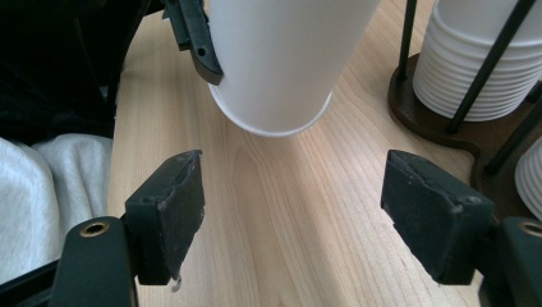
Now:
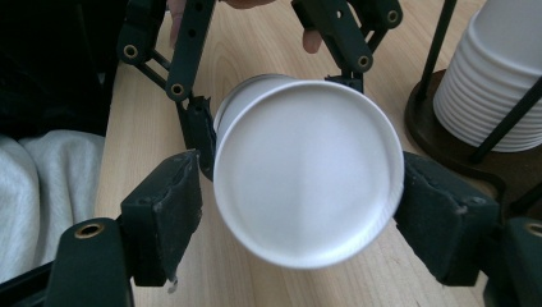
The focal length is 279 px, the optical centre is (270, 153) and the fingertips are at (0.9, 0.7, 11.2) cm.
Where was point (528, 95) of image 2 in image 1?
[485, 65]
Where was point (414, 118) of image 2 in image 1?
[396, 98]
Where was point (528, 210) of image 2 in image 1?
[500, 170]
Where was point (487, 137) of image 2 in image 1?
[458, 108]
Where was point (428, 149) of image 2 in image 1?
[410, 124]
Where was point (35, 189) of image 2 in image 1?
[51, 183]
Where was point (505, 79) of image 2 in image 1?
[471, 53]
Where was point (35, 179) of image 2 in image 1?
[50, 174]
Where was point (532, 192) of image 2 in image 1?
[500, 152]
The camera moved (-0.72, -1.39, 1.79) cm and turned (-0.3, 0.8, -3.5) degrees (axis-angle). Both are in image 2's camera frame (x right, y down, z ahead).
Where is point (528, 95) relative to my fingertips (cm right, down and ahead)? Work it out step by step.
Same point in image 1: (485, 65)
Lens distortion: small
Without the rotation = (485, 65) rotated by (0.3, -0.8, 3.5) degrees = (484, 77)
Shift in x = 484 − 528 = -44 px
Pixels from centre = 484 − 270 = 214 px
Depth = (focal length × move right − pixels from centre × move ahead) / shift = (279 × (-0.72) − 214 × 1.79) / (-44) = (-200.88 − 383.06) / (-44) = -583.94 / (-44) = 13.3 cm
Right of the camera = (x − centre x) × depth / focal length = (528 − 270) × 13.3 / 279 = 12.3 cm
Down from the camera = (y − centre y) × depth / focal length = (95 − 153) × 13.3 / 279 = -2.8 cm
From the fingertips = (right, down, depth) − fingertips = (12.3, -2.8, 13.3) − (0.9, 0.7, 11.2) = (11.4, -3.5, 2.1) cm
Between the fingers? no
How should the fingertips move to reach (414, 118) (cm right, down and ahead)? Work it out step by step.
Same point in image 1: (396, 98)
Lens distortion: small
Without the rotation = (396, 98) rotated by (0.3, -0.8, 3.5) degrees = (395, 104)
Shift in x = 395 − 414 = -19 px
Pixels from centre = 395 − 270 = 125 px
Depth = (focal length × move right − pixels from centre × move ahead) / shift = (279 × (-0.72) − 125 × 1.79) / (-19) = (-200.88 − 223.75) / (-19) = -424.63 / (-19) = 22.3 cm
Right of the camera = (x − centre x) × depth / focal length = (414 − 270) × 22.3 / 279 = 11.5 cm
Down from the camera = (y − centre y) × depth / focal length = (118 − 153) × 22.3 / 279 = -2.8 cm
From the fingertips = (right, down, depth) − fingertips = (11.5, -2.8, 22.3) − (0.9, 0.7, 11.2) = (10.6, -3.5, 11.1) cm
Between the fingers? no
